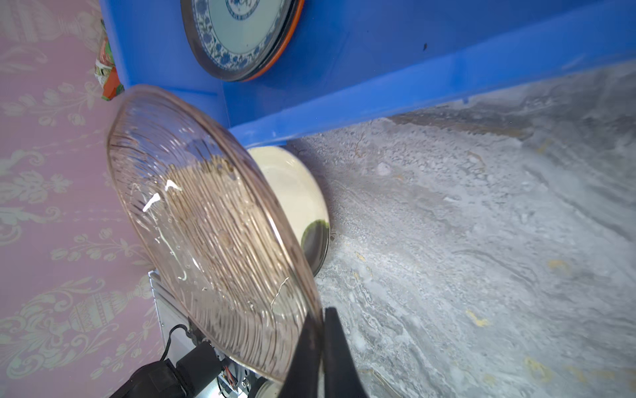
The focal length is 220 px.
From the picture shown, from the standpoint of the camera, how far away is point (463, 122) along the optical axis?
0.148 metres

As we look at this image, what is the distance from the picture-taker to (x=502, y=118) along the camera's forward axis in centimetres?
13.7

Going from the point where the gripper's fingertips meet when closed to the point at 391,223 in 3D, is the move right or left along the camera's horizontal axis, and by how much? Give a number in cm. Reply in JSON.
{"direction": "right", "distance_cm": 6.2}

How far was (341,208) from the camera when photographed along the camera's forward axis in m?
0.215

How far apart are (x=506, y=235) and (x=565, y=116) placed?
0.234 feet

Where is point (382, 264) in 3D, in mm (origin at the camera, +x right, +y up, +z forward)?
(57, -60, 202)

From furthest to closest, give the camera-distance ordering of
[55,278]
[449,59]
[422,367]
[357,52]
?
[55,278] > [422,367] > [357,52] > [449,59]

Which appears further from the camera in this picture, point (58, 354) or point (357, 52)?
point (58, 354)

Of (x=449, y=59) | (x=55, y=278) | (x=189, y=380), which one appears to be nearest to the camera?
(x=449, y=59)

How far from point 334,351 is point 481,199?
140mm

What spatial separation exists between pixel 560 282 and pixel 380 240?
0.371 ft

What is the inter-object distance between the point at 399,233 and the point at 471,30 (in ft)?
0.447

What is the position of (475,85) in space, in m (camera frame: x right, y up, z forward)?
(0.045, 0.030, 0.065)

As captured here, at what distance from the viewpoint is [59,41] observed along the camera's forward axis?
42.1 centimetres

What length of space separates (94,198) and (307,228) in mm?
542

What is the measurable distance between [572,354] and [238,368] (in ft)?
1.469

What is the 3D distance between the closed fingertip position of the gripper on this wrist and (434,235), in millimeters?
121

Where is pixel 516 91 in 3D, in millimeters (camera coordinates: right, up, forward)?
(116, 56, 131)

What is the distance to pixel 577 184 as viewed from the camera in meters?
0.125

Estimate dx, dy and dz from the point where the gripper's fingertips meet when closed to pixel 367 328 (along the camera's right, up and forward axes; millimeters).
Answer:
(49, -77, 132)

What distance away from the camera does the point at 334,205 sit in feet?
0.718

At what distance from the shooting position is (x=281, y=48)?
0.592 ft

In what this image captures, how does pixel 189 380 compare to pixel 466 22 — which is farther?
pixel 189 380

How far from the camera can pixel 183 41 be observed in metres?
0.231

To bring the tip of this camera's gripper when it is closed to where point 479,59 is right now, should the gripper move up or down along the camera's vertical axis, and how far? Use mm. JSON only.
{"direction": "up", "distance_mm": 86}

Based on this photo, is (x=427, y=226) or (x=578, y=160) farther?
(x=427, y=226)

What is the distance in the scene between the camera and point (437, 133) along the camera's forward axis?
15.8 centimetres
